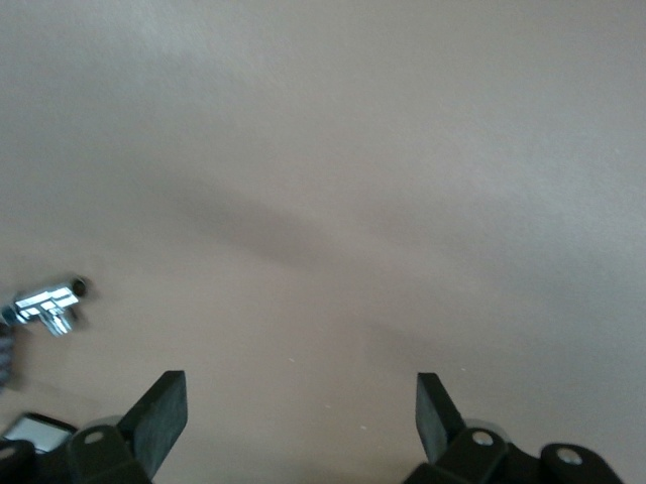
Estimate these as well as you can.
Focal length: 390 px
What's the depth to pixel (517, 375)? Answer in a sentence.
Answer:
Relative to the camera, pixel (517, 375) sits at a depth of 30.6 cm.
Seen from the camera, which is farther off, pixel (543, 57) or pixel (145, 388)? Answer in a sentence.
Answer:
Of pixel (543, 57) and pixel (145, 388), the one with the larger depth is pixel (145, 388).
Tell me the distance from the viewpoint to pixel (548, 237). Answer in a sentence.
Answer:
The camera sees pixel (548, 237) at a depth of 27.5 cm.
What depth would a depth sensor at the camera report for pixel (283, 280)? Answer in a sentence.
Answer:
The depth at pixel (283, 280) is 29.3 cm.
